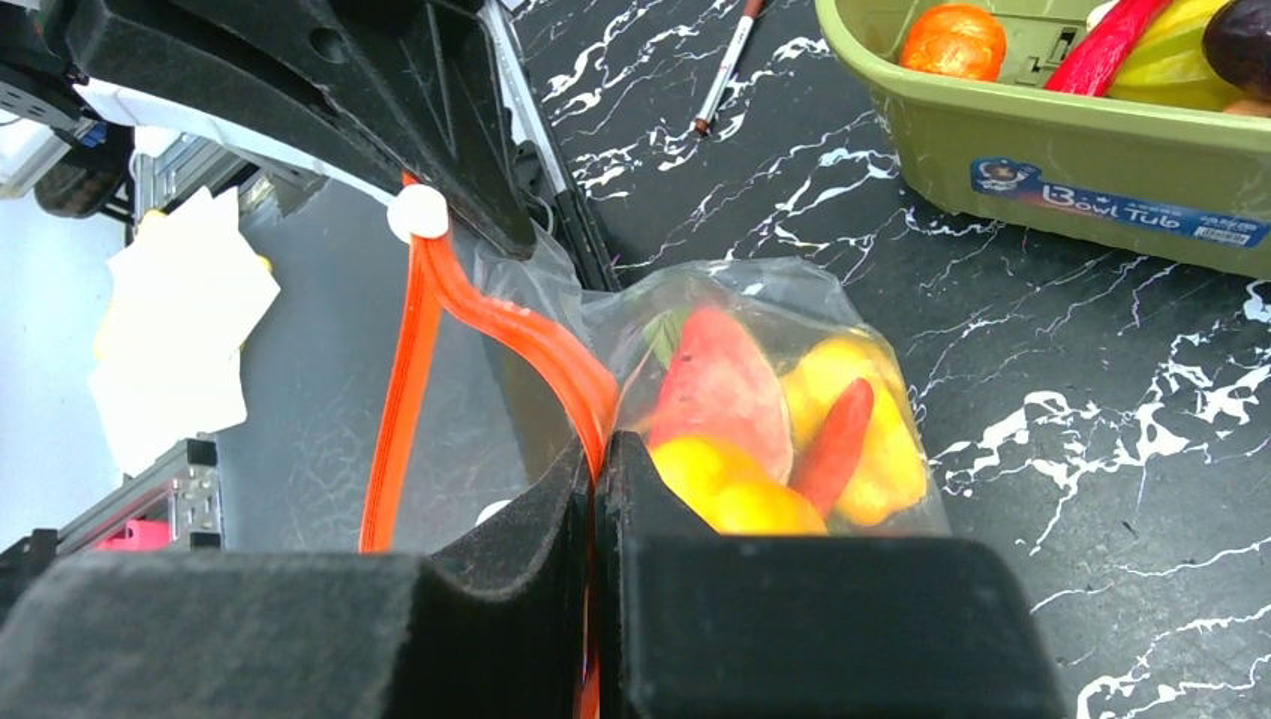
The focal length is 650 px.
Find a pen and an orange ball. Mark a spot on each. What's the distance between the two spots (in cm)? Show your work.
Pen: pixel (730, 63), depth ≈ 51.3 cm
Orange ball: pixel (953, 39), depth ≈ 34.0 cm
Gap across the image ≈ 11.5 cm
Depth gap = 51.3 − 34.0 = 17.3 cm
Total distance = √(gap across the image² + depth gap²) = √(11.5² + 17.3²) = 20.8 cm
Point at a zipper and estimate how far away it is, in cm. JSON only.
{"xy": [526, 337], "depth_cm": 14.8}
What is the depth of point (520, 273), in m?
0.206
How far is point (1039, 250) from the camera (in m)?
0.384
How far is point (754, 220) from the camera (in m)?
0.477
